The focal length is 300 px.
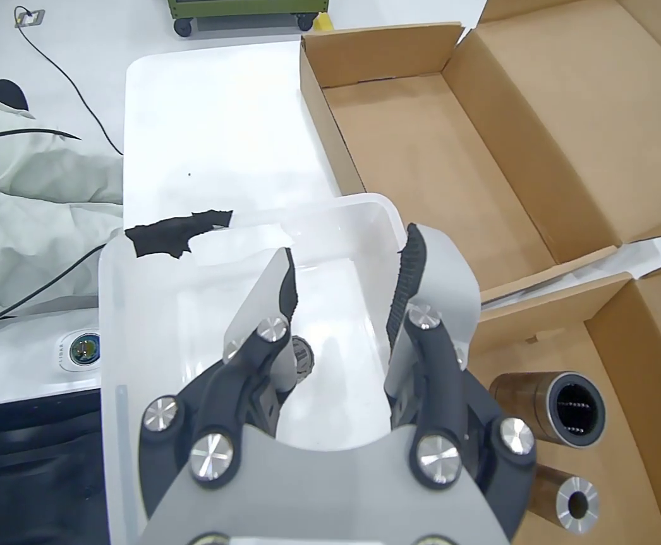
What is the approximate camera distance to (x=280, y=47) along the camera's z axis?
382mm

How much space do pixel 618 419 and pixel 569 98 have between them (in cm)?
32.7

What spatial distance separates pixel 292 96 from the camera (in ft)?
1.177

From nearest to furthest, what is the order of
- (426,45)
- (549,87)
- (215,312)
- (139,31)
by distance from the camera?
(215,312), (549,87), (426,45), (139,31)

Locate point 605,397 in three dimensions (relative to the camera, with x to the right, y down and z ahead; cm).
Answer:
(25.8, 11.9, 26.7)

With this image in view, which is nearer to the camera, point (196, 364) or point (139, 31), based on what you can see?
point (196, 364)

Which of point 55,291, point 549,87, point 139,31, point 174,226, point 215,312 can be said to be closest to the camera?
point 174,226

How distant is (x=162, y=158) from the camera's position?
318 mm

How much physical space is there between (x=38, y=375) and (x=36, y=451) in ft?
0.454

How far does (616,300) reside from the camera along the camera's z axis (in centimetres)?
25.4

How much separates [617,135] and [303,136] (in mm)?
335

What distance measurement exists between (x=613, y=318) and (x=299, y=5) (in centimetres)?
151.1

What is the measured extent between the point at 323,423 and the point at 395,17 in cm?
177.0

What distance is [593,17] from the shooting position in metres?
0.308

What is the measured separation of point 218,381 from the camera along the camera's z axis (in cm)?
7.7

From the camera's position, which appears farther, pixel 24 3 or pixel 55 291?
pixel 24 3

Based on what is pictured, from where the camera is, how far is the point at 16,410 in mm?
439

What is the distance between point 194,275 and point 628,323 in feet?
1.290

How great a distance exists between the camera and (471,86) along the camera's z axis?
35.1 centimetres

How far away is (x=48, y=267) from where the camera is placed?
16.18 inches

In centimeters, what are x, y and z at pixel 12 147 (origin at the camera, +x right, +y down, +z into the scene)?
(-47.2, -18.3, 41.2)

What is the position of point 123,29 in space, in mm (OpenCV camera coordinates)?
(-875, -1014, 1147)

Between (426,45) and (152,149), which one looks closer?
(152,149)
